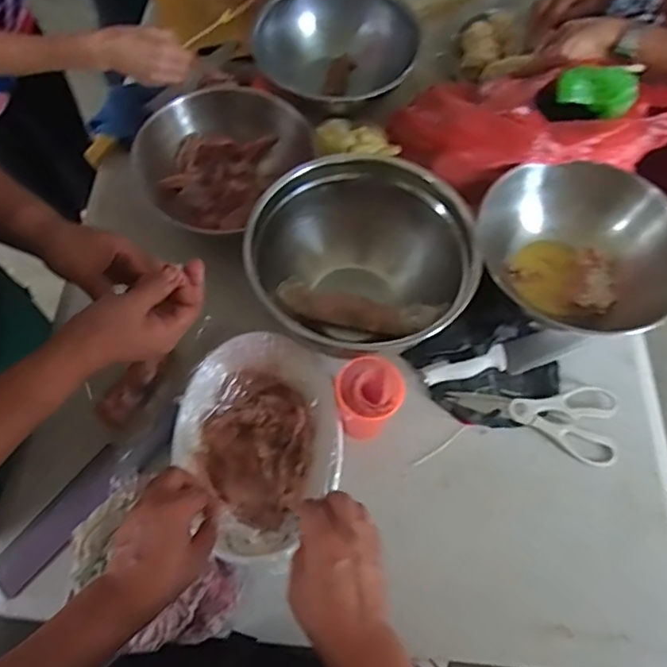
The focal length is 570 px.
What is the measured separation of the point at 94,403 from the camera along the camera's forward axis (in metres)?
0.659

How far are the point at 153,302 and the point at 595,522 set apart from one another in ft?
1.705

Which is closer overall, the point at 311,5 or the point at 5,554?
the point at 5,554

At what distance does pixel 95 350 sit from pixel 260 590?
0.318 meters

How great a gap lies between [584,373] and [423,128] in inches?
14.62

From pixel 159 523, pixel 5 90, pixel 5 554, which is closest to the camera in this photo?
pixel 159 523

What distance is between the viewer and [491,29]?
0.897 meters

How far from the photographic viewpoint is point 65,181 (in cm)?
119.3

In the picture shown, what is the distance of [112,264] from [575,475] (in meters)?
0.546

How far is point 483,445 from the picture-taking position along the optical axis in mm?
684

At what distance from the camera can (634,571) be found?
629mm

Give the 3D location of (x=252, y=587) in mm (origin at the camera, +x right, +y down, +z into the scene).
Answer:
(-86, 261, 605)

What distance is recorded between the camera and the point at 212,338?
0.709 meters

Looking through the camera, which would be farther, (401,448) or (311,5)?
(311,5)

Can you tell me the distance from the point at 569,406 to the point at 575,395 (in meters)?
0.015

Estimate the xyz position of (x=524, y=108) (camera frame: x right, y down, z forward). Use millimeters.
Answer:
(232, -276, 702)

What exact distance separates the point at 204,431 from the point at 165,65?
0.479m

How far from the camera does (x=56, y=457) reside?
0.646 m

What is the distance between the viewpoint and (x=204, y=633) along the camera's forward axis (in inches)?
22.90

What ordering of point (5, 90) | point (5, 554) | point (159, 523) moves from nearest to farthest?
1. point (159, 523)
2. point (5, 554)
3. point (5, 90)

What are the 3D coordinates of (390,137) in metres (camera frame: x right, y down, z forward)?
(0.083, -0.292, 0.841)

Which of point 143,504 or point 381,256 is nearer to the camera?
point 143,504

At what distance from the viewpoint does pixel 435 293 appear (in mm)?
697
